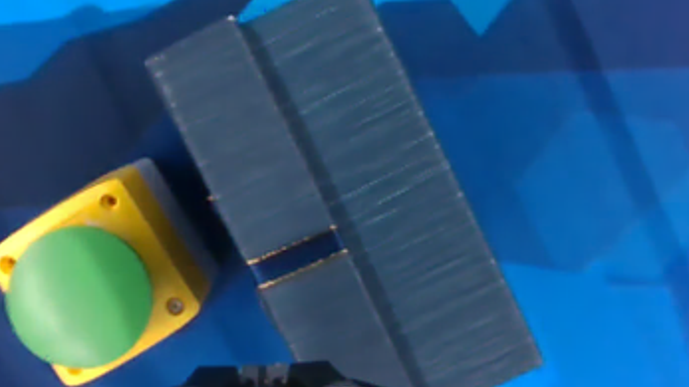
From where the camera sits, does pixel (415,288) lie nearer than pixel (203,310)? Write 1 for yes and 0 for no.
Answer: 1
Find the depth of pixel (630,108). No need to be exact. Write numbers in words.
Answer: seventeen inches
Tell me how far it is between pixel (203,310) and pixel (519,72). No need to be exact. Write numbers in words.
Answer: eight inches
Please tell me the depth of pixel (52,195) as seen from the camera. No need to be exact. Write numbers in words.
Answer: seventeen inches
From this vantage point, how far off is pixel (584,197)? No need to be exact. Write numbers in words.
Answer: seventeen inches
